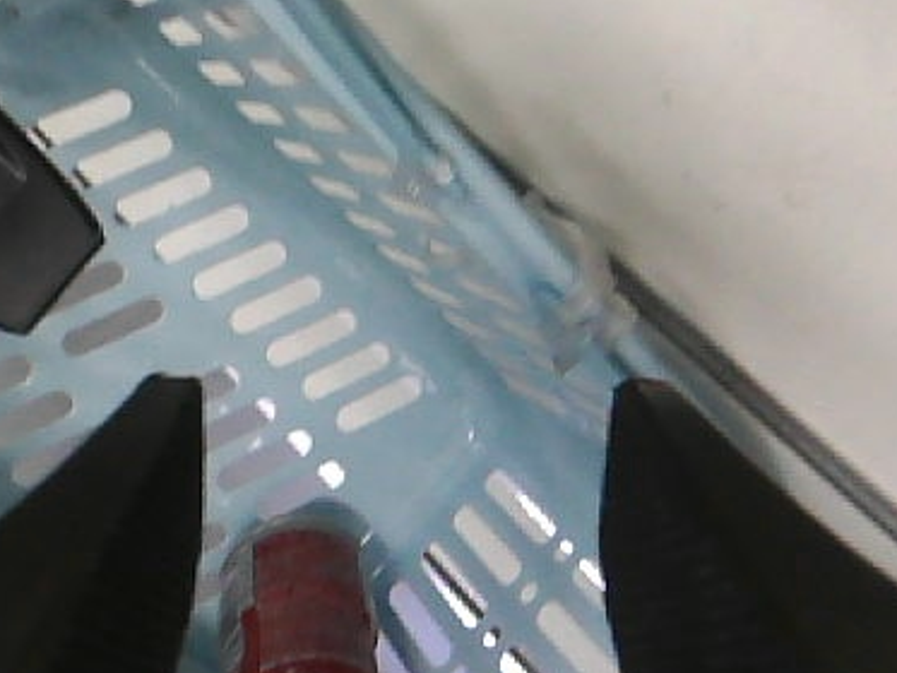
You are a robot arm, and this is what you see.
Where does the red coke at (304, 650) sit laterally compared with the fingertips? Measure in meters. 0.03 m to the left.
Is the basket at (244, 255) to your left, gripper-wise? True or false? True.
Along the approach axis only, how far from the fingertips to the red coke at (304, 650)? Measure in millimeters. Approximately 161 mm.
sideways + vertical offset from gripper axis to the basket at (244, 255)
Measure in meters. 0.05 m to the left, then 0.10 m down.
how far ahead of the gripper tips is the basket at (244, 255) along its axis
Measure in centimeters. Approximately 26 cm.
